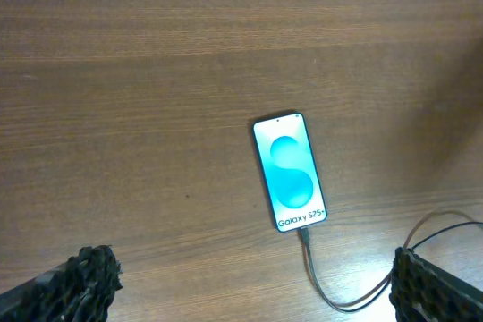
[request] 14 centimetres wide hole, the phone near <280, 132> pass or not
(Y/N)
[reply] Y
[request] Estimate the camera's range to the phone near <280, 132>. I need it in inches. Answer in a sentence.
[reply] From the lens, the phone near <280, 132> is about 16.0 inches away.
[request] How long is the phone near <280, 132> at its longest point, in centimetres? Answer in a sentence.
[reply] The span of the phone near <280, 132> along its longest direction is 15.7 centimetres.
